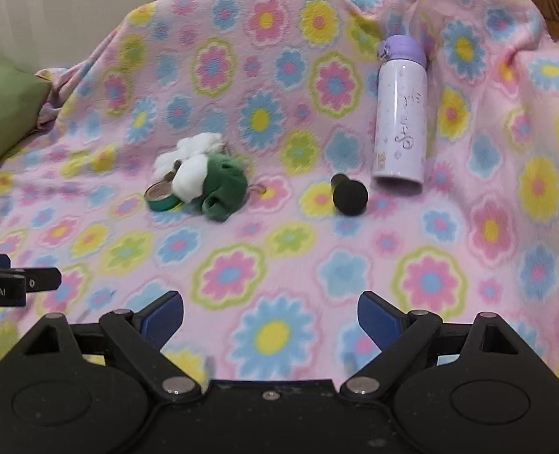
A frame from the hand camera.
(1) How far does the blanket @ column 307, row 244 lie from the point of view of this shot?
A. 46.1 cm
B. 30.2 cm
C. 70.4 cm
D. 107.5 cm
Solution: B
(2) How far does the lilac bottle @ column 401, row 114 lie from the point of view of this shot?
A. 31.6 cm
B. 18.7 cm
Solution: A
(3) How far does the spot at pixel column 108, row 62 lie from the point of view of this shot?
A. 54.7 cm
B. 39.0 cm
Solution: B
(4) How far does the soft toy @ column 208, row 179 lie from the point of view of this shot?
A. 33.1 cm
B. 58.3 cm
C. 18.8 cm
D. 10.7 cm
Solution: A
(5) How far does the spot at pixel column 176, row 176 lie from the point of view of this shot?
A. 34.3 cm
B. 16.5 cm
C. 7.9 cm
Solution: A
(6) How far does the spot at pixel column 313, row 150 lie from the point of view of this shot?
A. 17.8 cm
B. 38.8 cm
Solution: B
